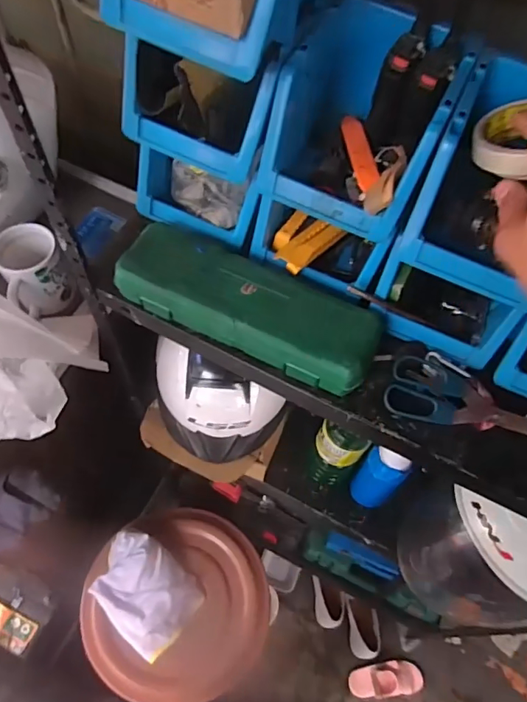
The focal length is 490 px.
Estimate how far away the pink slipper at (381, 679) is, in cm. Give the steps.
Edges: (347, 684), (423, 675)
True size across the view: about 20.3 cm
Apparent size = sqrt((423 - 347)^2 + (684 - 675)^2) = 77 px
Depth = focal length * true size / apparent size = 490 * 20.3 / 77 = 129.2 cm
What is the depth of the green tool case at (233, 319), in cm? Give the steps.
Edges: (124, 251), (372, 362)
True size across the view: about 29.3 cm
Apparent size = sqrt((372 - 124)^2 + (362 - 251)^2) = 272 px
Depth = focal length * true size / apparent size = 490 * 29.3 / 272 = 52.8 cm
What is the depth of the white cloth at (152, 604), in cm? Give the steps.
Edges: (108, 543), (188, 622)
True size across the view: about 22.3 cm
Apparent size = sqrt((188 - 108)^2 + (622 - 543)^2) = 112 px
Depth = focal length * true size / apparent size = 490 * 22.3 / 112 = 97.6 cm
